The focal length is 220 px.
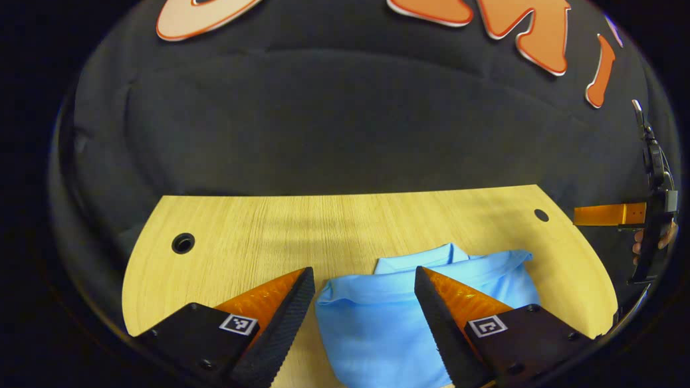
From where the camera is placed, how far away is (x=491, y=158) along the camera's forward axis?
1.207 ft

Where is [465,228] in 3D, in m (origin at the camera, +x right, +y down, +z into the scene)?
(0.240, 0.082, 0.374)

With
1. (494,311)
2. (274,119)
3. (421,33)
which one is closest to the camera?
(494,311)

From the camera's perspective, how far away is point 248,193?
41.5 cm

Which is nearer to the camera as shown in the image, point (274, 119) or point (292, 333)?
point (292, 333)

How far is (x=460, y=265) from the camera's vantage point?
29.0 centimetres

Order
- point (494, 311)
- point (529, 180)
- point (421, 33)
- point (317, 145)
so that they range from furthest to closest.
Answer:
point (529, 180) → point (317, 145) → point (421, 33) → point (494, 311)

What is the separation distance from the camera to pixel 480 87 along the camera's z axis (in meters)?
0.238

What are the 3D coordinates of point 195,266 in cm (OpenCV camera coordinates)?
(-25.1, 13.9, 27.0)

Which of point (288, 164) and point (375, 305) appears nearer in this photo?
point (375, 305)

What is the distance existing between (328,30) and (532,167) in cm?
58.3

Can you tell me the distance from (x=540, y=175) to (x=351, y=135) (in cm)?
57.1

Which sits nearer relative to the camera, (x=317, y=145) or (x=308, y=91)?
(x=308, y=91)

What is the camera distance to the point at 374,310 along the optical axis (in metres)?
0.240

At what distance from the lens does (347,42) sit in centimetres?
20.0

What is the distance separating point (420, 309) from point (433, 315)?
19.0 centimetres

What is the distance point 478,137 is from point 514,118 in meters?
0.091

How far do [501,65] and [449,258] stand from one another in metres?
0.370

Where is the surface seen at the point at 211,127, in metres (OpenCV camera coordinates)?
(-0.223, -0.119, 0.285)

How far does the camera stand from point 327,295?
257 mm

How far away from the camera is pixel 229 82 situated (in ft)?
0.751

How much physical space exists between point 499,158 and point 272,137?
17.89 inches

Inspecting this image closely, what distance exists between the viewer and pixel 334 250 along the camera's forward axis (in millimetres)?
333
